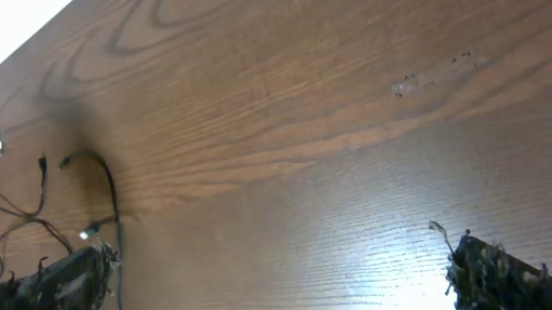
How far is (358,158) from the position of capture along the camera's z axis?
364mm

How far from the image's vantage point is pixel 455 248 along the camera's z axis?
0.335m

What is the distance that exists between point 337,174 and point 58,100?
0.480 metres

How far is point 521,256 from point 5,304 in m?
0.369

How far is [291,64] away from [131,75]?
246 mm

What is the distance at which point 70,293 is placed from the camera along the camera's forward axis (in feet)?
0.267

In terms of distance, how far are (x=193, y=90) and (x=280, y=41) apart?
0.431 ft

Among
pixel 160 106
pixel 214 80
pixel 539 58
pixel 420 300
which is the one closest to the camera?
pixel 539 58

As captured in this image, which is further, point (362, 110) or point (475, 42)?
point (362, 110)

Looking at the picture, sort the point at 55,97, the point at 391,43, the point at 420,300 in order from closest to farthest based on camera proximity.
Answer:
the point at 391,43
the point at 420,300
the point at 55,97

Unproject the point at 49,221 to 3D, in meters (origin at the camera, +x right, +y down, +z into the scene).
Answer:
(-0.413, 0.122, 0.625)

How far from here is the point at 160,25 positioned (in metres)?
0.454

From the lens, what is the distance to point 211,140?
0.443 m

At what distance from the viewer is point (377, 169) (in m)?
0.357

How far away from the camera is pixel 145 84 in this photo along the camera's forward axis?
1.569 feet

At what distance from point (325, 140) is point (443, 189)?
12.3 centimetres

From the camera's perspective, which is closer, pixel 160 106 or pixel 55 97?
pixel 160 106

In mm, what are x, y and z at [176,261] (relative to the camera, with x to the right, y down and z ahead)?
(-141, 152, 496)

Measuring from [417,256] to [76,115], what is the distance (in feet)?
1.739

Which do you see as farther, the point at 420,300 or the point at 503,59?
the point at 420,300

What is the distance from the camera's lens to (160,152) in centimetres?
48.3

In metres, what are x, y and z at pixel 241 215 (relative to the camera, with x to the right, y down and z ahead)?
(-0.043, 0.075, 0.438)

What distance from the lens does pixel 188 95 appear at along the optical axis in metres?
0.448
